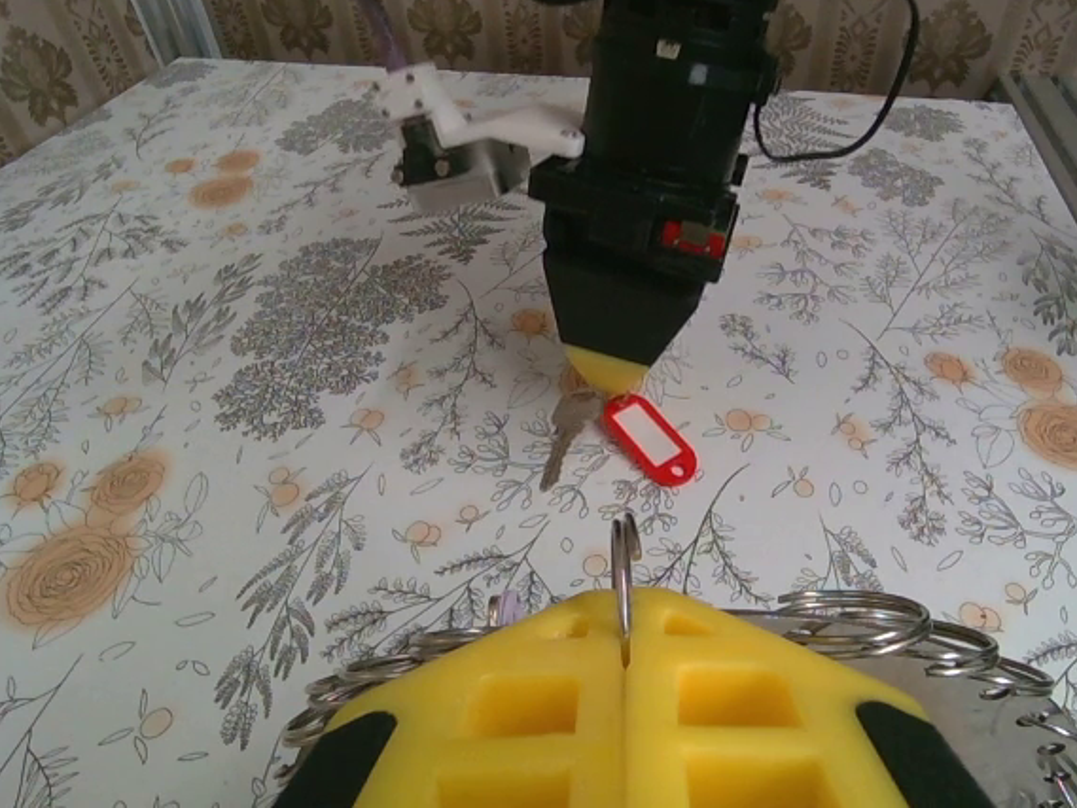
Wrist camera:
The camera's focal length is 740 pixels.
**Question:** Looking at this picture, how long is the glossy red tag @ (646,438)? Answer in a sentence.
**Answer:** A ruler laid along the glossy red tag @ (646,438) would read about 0.048m.

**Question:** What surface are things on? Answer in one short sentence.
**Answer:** They are on a white surface with a floral and leaf pattern.

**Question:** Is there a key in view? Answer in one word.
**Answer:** Yes

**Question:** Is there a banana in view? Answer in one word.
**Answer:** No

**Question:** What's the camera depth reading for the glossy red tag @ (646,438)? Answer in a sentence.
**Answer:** The z-distance from the camera to the glossy red tag @ (646,438) is 0.310m.

